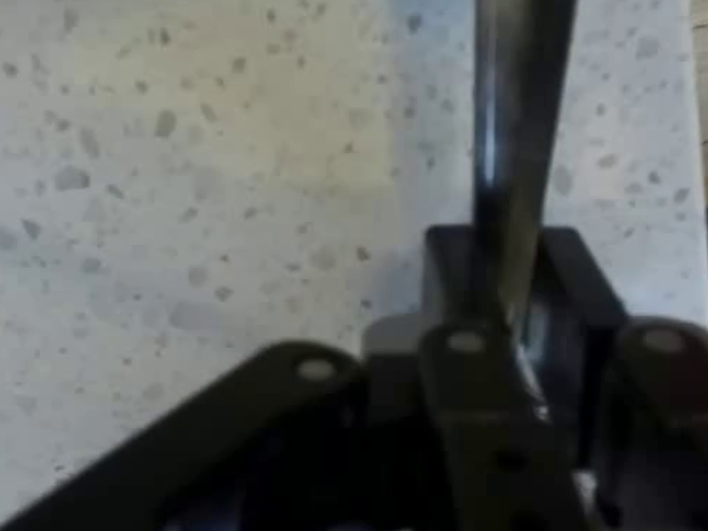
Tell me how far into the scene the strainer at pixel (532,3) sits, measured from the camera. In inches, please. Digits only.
5.5
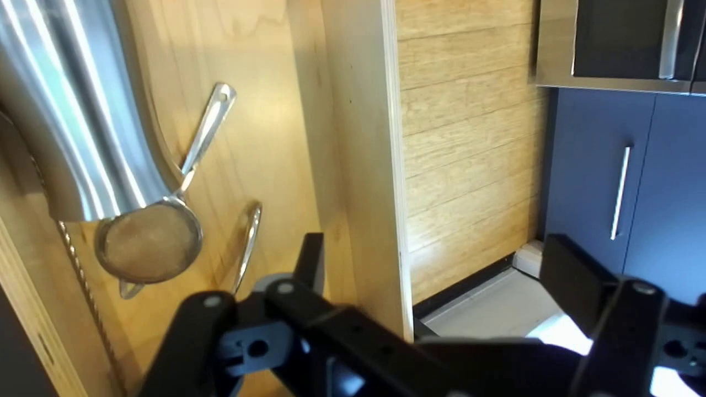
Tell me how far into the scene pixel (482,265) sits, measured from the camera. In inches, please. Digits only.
67.1
